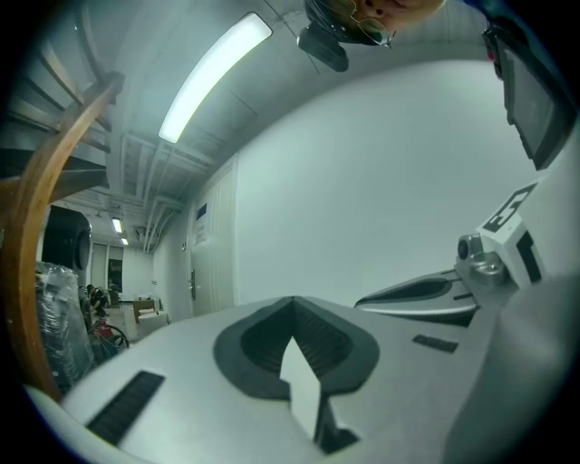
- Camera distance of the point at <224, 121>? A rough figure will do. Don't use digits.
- One hundred two centimetres
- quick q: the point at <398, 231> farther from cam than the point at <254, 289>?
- No
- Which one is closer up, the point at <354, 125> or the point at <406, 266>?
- The point at <406, 266>
